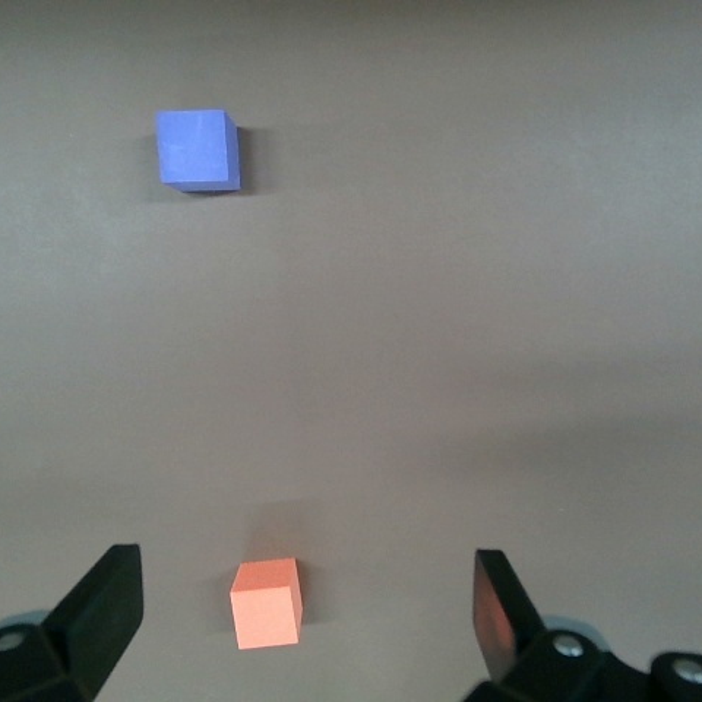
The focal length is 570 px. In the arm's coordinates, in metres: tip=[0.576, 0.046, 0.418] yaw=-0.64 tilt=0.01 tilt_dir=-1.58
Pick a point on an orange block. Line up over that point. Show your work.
Orange block: pixel (266, 591)
Where the gripper would land: (332, 360)
Error right in the image ≈ -0.069 m
Error up in the image ≈ -0.226 m
Image right, in the arm's axes = (cos(yaw), sin(yaw)) = (cos(-0.64), sin(-0.64)) = (0.802, -0.597)
Image up, in the arm's axes = (-sin(yaw), cos(yaw)) = (0.597, 0.802)
Move = error right · image right + error up · image up = -0.069 · (0.802, -0.597) + (-0.226) · (0.597, 0.802) = (-0.190, -0.140) m
New position = tip + move = (0.576, 0.046) + (-0.190, -0.140) = (0.386, -0.094) m
Distance to move = √((-0.190)² + (-0.140)²) = 0.236 m
Lined up already (within 0.02 m)? 0.236 ≥ 0.02, so no
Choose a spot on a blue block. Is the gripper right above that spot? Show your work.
Blue block: pixel (198, 142)
Where the gripper would land: (332, 360)
Error right in the image ≈ -0.113 m
Error up in the image ≈ 0.200 m
Image right, in the arm's axes = (cos(yaw), sin(yaw)) = (cos(-0.64), sin(-0.64)) = (0.802, -0.597)
Image up, in the arm's axes = (-sin(yaw), cos(yaw)) = (0.597, 0.802)
Move = error right · image right + error up · image up = -0.113 · (0.802, -0.597) + 0.200 · (0.597, 0.802) = (0.029, 0.228) m
New position = tip + move = (0.576, 0.046) + (0.029, 0.228) = (0.605, 0.274) m
Distance to move = √(0.029² + 0.228²) = 0.230 m
Lined up (within 0.02 m)? 0.230 ≥ 0.02, so no
